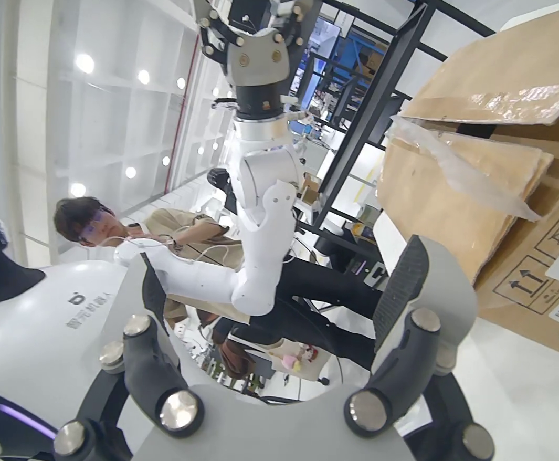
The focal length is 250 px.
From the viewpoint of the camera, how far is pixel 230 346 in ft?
4.616

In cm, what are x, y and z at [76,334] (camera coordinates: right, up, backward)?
(-27.4, -14.1, -34.3)

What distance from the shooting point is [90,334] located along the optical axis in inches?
13.81

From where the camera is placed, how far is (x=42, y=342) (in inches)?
12.54

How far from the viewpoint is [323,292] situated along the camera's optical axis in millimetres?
1108

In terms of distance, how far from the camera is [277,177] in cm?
35.7

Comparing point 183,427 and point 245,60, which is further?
point 245,60

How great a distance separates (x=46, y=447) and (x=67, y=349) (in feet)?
0.363

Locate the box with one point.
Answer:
(539, 208)

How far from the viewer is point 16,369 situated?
28.9 cm

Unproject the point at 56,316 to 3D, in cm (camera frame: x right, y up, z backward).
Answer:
(-30.8, -12.0, -34.9)

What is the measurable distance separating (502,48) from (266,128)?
26.3 centimetres

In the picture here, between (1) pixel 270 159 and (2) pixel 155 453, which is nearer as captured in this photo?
(2) pixel 155 453

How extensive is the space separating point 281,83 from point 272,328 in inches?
39.29

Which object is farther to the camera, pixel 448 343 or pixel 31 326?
pixel 31 326

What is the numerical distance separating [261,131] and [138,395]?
0.304 metres

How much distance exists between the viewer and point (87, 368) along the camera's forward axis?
1.070ft

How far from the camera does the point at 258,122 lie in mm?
312
